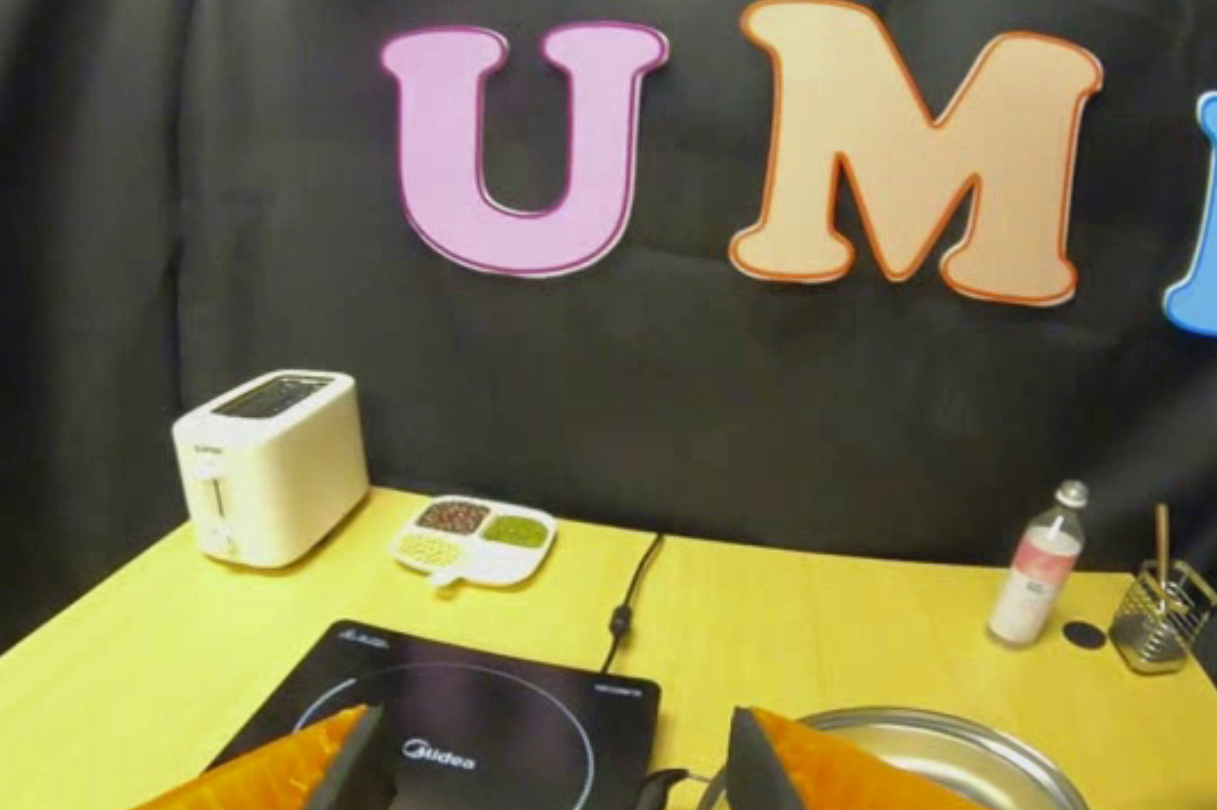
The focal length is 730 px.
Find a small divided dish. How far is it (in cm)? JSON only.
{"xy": [473, 537], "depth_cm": 75.4}
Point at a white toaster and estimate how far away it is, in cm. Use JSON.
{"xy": [270, 462], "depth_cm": 64.1}
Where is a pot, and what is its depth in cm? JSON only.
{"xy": [932, 751], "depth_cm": 39.5}
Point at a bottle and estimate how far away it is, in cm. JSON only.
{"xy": [1040, 564], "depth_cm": 54.8}
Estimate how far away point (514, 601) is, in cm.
66.4
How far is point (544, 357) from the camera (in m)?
0.770
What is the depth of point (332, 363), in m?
0.842
